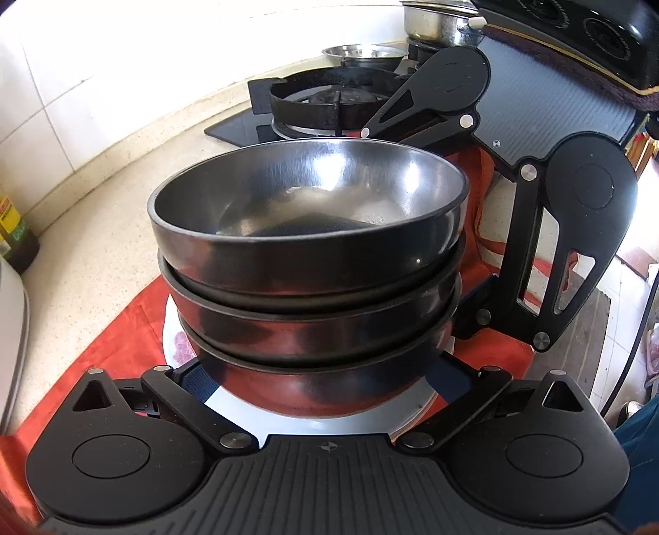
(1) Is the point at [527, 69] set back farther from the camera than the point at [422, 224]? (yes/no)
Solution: yes
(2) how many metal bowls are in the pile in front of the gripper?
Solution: three
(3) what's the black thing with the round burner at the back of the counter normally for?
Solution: cooking food over heat
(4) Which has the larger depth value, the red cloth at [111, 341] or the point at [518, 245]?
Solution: the red cloth at [111, 341]
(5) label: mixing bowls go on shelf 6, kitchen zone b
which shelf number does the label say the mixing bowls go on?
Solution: the label says they go on shelf 6.
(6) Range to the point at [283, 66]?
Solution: 44.1cm
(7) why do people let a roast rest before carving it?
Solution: resting helps the meat hold on to its juices when it's cut.
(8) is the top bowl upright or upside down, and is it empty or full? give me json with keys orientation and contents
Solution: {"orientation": "upright", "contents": "empty"}
